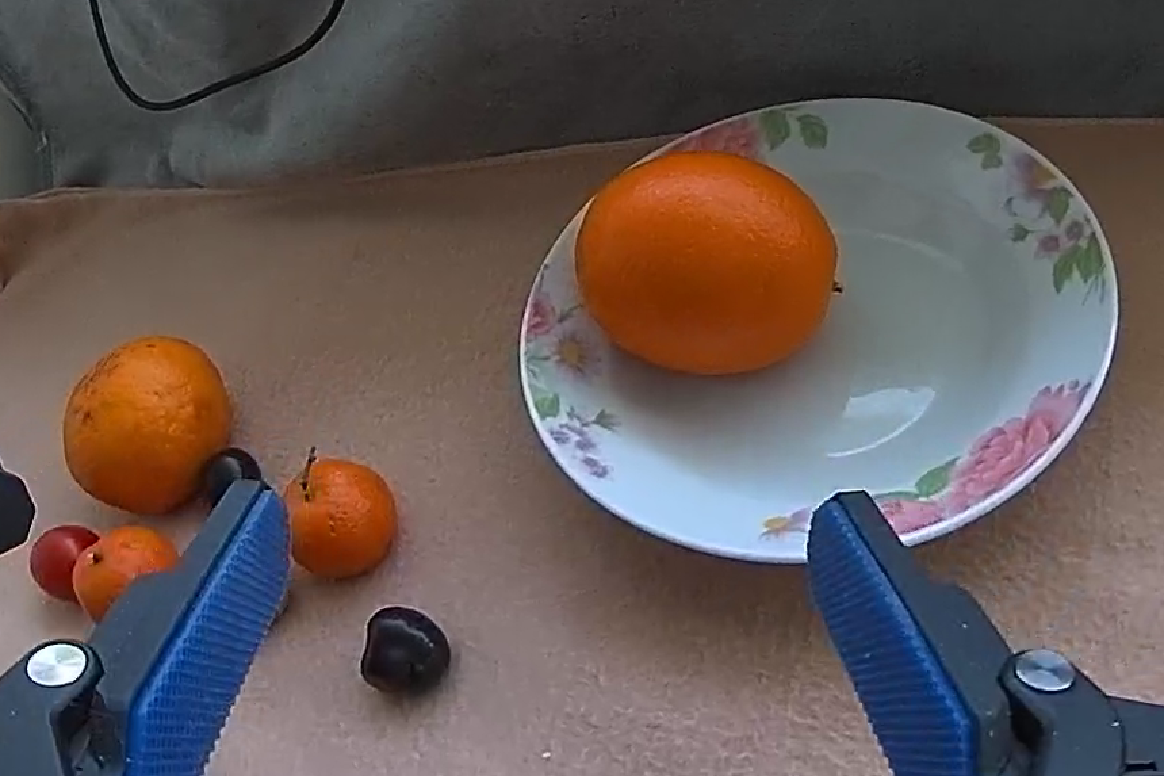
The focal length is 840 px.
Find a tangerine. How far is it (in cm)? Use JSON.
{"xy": [707, 259], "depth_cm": 21.9}
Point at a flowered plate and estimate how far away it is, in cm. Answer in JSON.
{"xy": [954, 362], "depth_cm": 22.0}
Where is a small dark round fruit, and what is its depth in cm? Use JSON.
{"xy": [405, 650], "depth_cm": 20.4}
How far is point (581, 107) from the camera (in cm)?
32.3
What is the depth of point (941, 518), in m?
0.168
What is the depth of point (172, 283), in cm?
40.2
